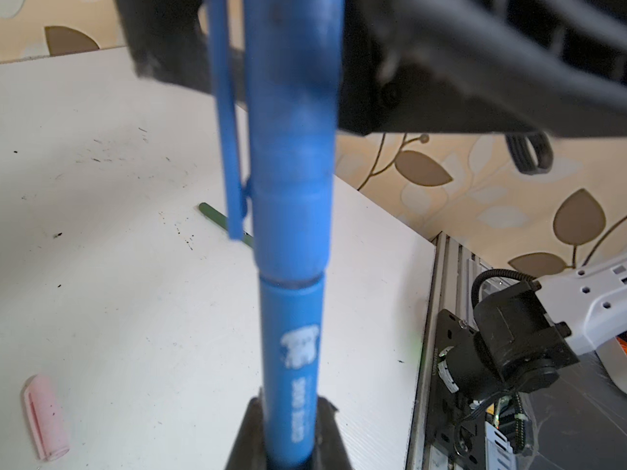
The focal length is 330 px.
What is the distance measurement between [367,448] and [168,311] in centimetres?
23.7

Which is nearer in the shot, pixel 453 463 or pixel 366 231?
pixel 453 463

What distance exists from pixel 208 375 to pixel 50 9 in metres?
0.582

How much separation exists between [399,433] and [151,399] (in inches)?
10.08

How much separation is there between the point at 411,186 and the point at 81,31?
2.182 ft

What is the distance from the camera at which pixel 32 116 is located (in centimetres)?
39.7

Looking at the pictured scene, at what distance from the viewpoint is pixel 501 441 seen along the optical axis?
0.413 meters

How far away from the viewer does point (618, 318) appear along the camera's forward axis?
1.025 feet

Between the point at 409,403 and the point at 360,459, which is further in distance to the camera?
the point at 409,403

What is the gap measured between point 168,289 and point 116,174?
0.173m

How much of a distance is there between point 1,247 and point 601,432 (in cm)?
78.8

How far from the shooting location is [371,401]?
368mm

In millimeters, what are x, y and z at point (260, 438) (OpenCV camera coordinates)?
(-12, 44, 74)

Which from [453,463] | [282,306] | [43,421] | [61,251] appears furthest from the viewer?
[453,463]

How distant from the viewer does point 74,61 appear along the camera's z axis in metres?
0.506

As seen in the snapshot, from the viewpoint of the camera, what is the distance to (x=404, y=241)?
0.605 m

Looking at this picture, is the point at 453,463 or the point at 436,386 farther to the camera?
the point at 436,386

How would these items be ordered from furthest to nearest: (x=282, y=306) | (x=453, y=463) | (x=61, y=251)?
(x=453, y=463), (x=61, y=251), (x=282, y=306)

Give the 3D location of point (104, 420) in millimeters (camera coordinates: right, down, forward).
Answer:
(-165, 137, 245)

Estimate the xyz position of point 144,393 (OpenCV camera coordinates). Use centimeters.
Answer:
(-14.5, 12.7, 26.9)

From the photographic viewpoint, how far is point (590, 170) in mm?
565

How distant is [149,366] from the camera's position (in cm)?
28.3

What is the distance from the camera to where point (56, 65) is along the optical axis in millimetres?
481
